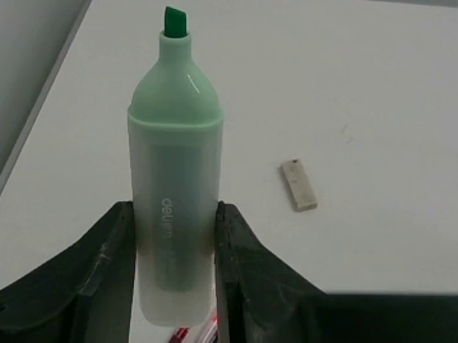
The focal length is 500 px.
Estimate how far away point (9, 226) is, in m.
0.50
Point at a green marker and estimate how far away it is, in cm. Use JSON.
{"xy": [174, 112], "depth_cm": 11.7}
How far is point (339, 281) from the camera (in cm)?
44.4
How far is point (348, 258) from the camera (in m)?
0.46
